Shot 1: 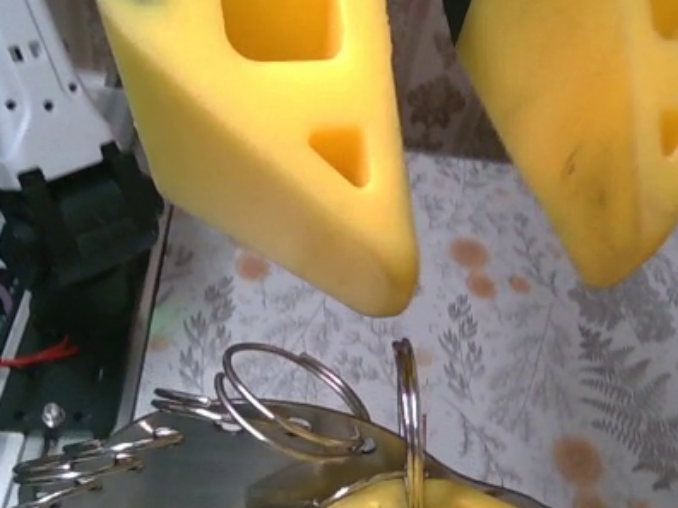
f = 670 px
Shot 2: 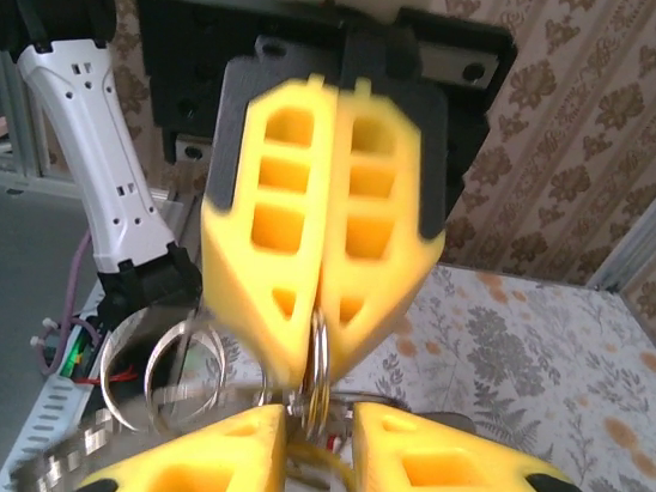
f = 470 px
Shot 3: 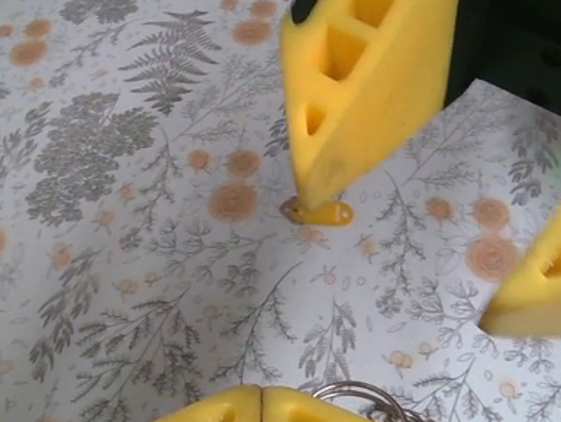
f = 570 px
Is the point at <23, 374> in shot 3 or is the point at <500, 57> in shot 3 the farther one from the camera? point at <23, 374> in shot 3
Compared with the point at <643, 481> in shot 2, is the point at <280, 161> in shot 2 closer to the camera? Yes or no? yes
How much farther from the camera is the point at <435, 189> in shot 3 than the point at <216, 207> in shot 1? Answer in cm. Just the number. 38.3
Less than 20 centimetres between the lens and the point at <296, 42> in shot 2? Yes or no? yes
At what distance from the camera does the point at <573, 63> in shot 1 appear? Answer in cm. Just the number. 7.8
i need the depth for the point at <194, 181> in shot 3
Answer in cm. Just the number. 47.4
